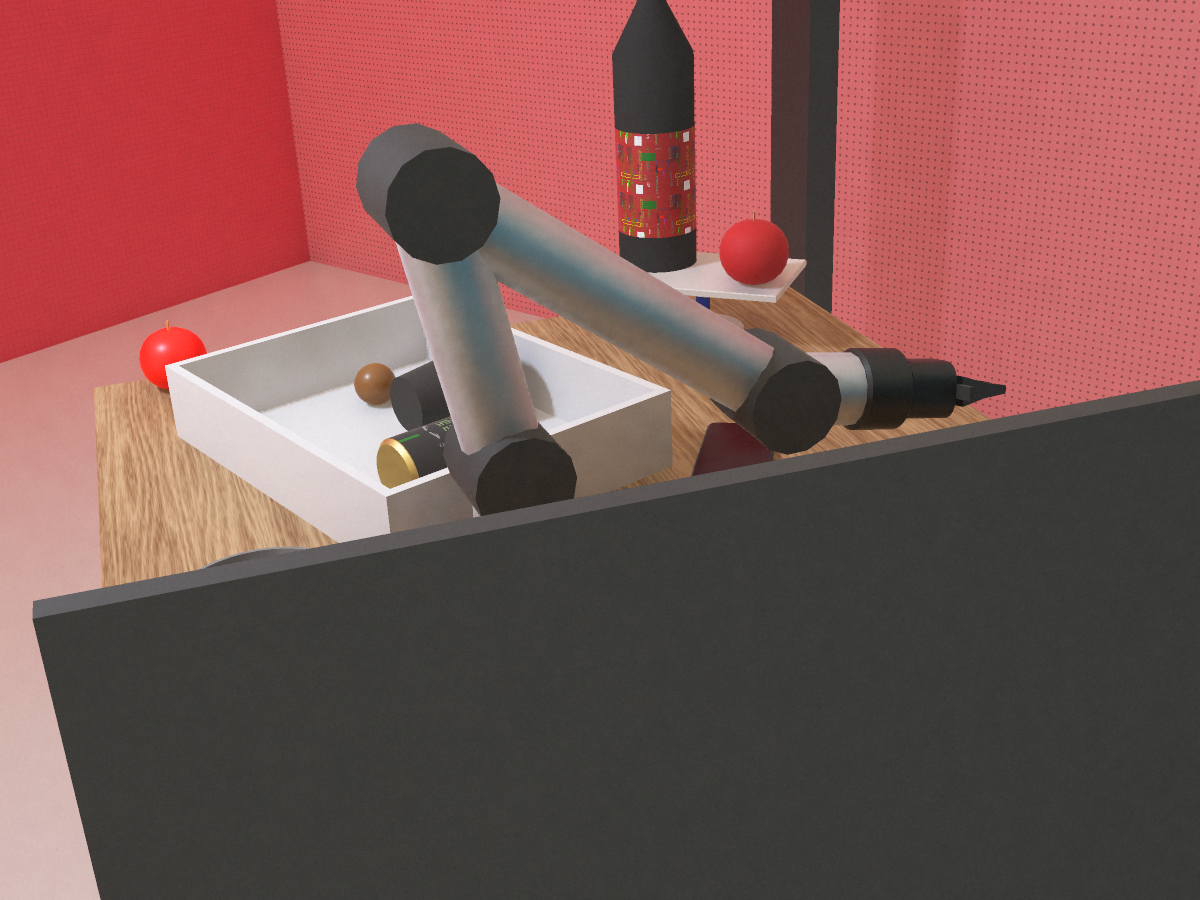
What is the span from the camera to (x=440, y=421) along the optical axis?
1.255 m

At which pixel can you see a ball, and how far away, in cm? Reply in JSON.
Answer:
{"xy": [374, 383], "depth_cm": 144.1}

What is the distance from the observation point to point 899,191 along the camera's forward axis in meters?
3.573

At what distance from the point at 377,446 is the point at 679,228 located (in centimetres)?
43.9

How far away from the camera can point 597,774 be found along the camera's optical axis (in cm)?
92.8

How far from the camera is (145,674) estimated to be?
79.7cm

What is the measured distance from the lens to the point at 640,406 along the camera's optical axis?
1262 mm

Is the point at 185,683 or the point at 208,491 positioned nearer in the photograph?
the point at 185,683

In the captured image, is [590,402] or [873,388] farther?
[590,402]

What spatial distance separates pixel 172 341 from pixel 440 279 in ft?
2.063

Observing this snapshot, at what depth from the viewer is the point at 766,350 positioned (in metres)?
1.118

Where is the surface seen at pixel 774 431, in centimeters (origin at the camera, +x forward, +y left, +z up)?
(111.8, -13.6, 1.4)

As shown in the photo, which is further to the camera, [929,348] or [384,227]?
[929,348]

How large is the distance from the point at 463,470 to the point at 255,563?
0.270 meters

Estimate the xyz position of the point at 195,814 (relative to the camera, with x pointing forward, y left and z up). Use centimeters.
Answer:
(84.2, 23.8, -21.5)

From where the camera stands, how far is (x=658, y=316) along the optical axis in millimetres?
1052

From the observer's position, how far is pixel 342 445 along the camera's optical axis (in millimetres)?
1378

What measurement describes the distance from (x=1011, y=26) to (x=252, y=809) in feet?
9.505
